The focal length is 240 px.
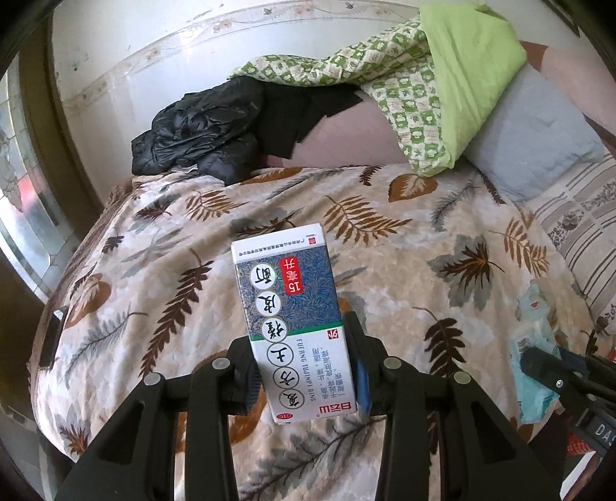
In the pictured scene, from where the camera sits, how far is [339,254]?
367 mm

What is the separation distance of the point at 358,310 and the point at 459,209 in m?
0.317

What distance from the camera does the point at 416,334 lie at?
0.251 meters

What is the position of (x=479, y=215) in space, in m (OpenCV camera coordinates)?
(0.362, -0.087, 0.400)

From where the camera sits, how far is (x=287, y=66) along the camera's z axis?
502 mm

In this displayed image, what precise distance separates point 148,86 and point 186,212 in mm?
680

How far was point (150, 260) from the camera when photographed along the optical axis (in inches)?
15.53

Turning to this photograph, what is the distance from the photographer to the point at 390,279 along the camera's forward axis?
12.66 inches

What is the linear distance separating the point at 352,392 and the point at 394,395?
0.071ft

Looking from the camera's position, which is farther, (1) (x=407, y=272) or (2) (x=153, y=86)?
(2) (x=153, y=86)

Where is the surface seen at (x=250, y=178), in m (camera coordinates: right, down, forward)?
(-0.149, -0.202, 0.579)

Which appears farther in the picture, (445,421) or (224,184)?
(224,184)

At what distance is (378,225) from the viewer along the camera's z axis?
412 millimetres

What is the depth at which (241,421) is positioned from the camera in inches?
7.83

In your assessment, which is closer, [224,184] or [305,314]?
[305,314]

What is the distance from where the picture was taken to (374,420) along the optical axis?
0.184 m

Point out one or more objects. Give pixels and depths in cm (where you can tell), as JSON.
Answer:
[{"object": "leaf-print blanket", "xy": [385, 239], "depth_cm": 37.4}, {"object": "grey pillow", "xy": [531, 135]}, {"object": "green patterned quilt", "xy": [416, 96], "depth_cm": 46.9}, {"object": "black jacket", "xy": [200, 135], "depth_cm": 52.3}, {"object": "medicine box", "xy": [292, 320], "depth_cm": 8.0}]

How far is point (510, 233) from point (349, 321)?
0.462 m
